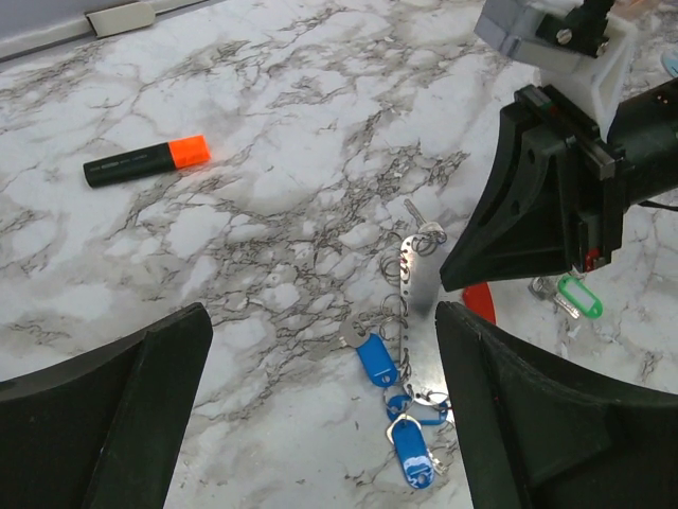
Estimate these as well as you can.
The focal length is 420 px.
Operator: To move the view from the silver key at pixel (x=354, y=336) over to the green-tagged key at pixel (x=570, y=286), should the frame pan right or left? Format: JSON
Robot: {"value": "right"}
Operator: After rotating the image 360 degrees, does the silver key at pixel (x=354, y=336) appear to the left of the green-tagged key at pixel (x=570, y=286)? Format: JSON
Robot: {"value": "yes"}
